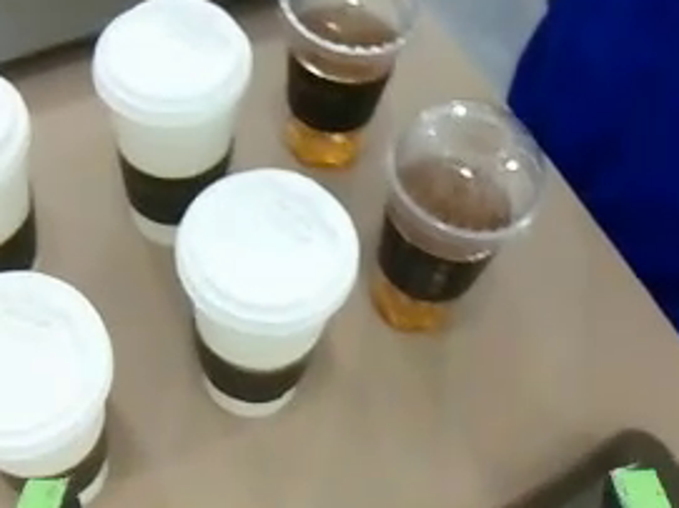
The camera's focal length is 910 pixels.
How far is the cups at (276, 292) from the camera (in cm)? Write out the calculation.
Physical span: about 7.7 cm
Opposite edges: (189, 292), (349, 292)
Span in pixels = 349 - 189 = 160 px
Depth = focal length * physical span / span in pixels = 910 * 7.7 / 160 = 43.8 cm
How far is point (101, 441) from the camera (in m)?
0.476
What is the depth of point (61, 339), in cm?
39.3
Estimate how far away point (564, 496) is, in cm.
56.0
